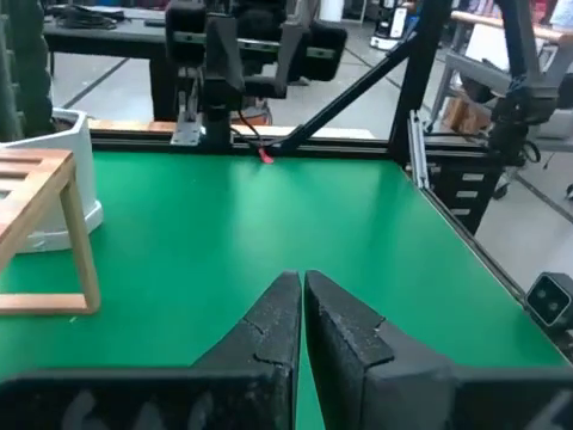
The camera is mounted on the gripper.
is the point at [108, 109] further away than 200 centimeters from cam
yes
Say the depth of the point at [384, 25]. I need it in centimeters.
~505.1 centimeters
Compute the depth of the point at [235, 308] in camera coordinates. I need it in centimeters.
~41.3 centimeters
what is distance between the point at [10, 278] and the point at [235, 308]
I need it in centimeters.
~25.6 centimeters
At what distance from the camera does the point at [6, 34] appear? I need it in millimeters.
~365 millimeters
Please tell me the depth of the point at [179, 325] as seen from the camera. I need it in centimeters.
~38.5 centimeters
